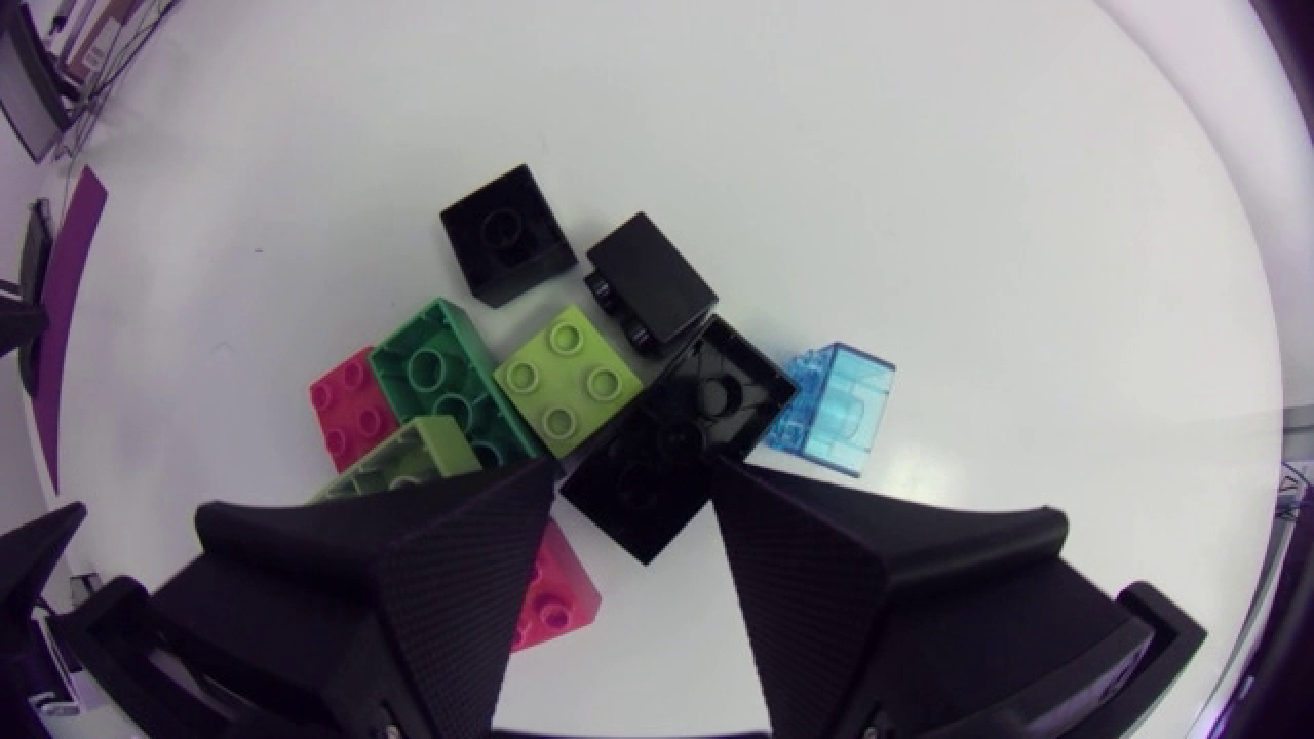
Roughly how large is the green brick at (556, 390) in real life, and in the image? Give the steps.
Actual span ≈ 3.0 cm
Endpoints: (525, 417), (609, 345)
Span in pixels = √((609 − 525)² + (417 − 345)²) = 111 px
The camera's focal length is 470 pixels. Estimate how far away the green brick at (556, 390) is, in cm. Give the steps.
Depth = focal length × actual span / span in pixels = 470 × 3.0 / 111 = 12.7 cm
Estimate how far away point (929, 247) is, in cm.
14.5
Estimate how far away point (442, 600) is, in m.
0.064
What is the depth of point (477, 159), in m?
0.158
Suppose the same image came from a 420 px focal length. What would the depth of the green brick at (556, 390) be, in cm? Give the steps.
Depth = focal length × actual span / span in pixels = 420 × 3.0 / 111 = 11.4 cm
